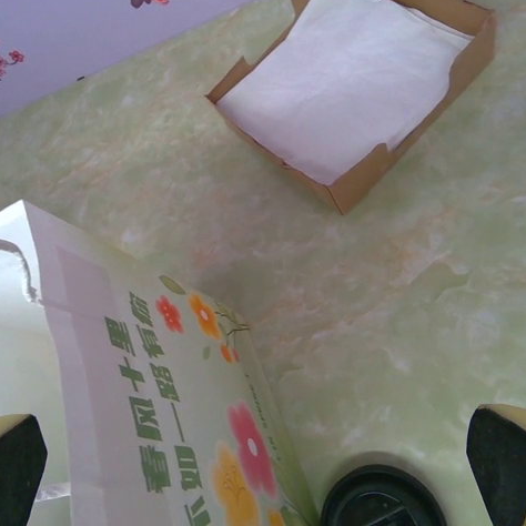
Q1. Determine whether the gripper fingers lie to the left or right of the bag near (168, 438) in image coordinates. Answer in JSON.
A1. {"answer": "right"}

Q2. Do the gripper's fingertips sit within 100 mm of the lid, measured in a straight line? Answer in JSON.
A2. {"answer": false}

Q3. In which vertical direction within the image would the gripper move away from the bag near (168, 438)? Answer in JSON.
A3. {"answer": "up"}

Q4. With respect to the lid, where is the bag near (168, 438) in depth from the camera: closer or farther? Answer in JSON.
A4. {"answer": "closer"}

